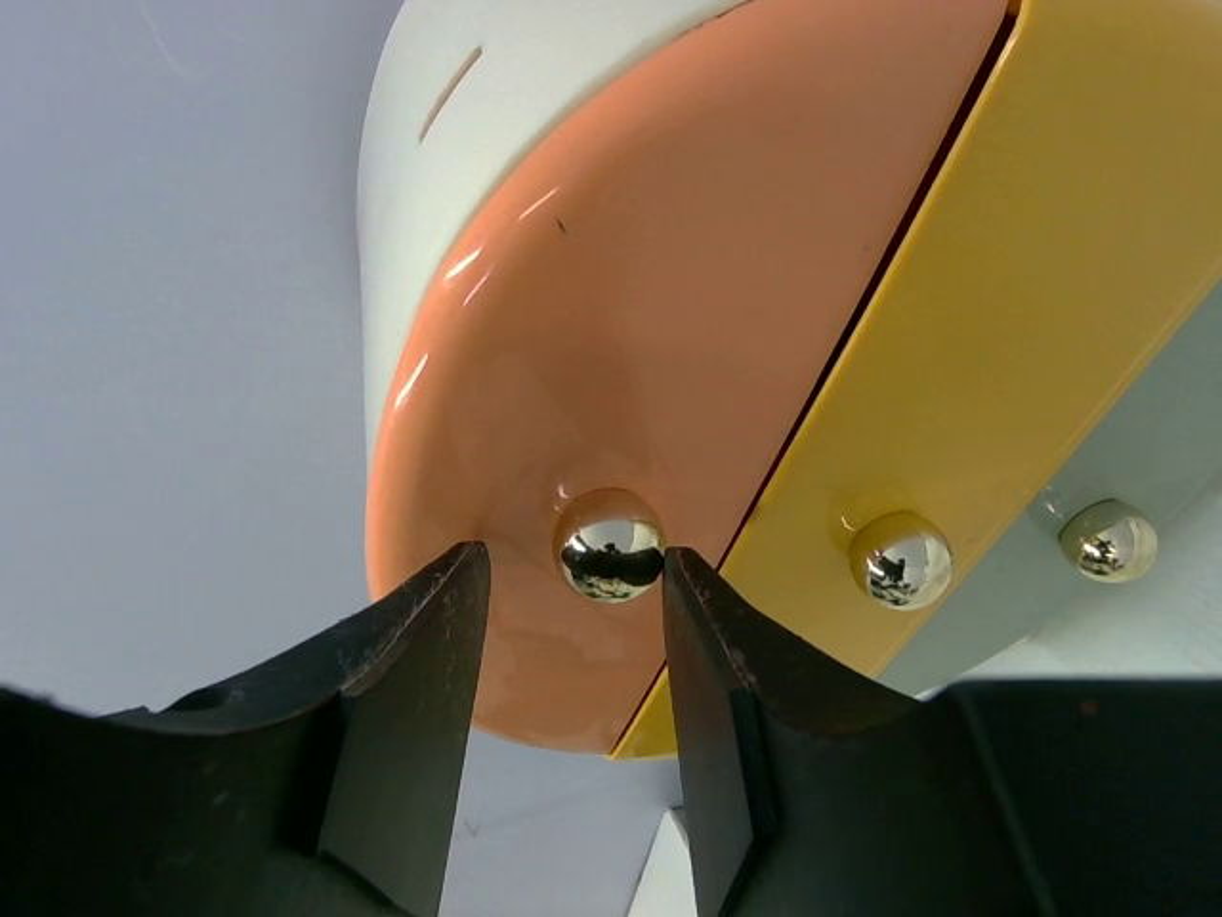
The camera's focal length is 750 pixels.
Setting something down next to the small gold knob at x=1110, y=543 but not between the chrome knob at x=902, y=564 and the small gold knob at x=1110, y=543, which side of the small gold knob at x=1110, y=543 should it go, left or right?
right
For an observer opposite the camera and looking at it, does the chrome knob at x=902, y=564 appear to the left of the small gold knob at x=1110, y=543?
no
